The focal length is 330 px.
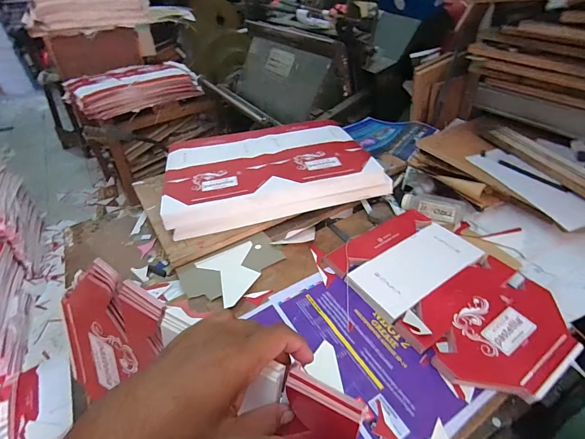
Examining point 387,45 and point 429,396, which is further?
point 387,45

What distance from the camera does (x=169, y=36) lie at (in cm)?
238.0

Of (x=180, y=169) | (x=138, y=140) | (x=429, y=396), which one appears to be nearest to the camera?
(x=429, y=396)

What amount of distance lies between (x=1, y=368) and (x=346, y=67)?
1789 millimetres

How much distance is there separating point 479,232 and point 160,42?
2.453 m

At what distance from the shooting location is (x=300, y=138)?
1.018 meters

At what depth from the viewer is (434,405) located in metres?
0.486

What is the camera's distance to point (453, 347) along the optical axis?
0.534 m

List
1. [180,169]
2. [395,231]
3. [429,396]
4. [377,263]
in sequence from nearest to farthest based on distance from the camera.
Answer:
1. [429,396]
2. [377,263]
3. [395,231]
4. [180,169]

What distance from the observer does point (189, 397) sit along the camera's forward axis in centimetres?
21.1

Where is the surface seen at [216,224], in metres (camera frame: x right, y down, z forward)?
(-0.178, 0.011, 0.779)

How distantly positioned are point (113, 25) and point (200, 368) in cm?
244.7

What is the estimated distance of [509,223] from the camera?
2.476ft

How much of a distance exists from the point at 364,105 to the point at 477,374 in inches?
44.10

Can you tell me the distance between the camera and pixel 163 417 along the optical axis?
202mm

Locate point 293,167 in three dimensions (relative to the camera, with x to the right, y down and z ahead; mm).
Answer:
(2, -136, 873)

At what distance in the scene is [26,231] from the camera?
1848 millimetres

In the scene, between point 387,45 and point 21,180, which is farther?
point 21,180

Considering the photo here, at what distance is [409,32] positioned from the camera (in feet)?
4.264

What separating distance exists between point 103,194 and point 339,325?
2374 mm

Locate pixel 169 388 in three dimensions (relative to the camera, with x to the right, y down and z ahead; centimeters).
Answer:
(-7.8, 10.7, 21.1)

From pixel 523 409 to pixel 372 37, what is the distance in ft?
3.983

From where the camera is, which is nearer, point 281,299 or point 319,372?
point 319,372
